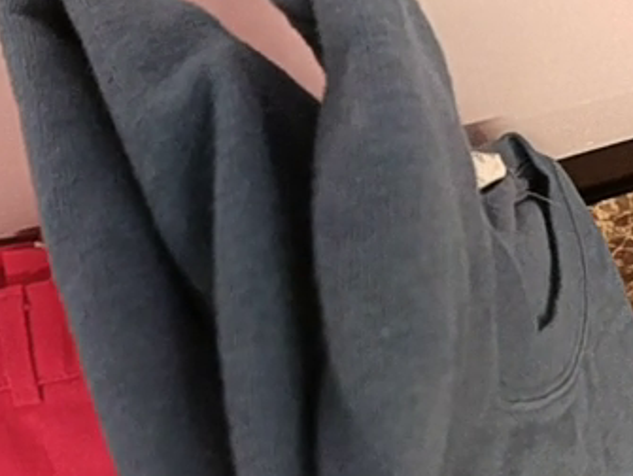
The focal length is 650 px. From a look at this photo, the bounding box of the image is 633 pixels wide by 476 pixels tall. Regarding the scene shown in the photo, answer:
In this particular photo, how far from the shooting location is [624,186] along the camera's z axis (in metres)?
0.303

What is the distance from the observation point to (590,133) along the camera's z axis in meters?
0.303

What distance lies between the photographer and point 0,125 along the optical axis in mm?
205

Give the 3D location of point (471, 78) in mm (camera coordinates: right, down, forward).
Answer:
(61, -64, 248)

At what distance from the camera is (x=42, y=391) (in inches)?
9.27

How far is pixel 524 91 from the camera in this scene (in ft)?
0.864

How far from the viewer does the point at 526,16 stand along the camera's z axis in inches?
8.70

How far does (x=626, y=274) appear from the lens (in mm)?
284

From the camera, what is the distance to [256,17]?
0.640ft

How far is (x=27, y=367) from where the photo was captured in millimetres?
235

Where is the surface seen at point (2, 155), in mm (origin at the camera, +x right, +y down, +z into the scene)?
(-115, -32, 219)

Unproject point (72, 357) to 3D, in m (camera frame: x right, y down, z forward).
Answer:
(-0.096, 0.045, 0.238)
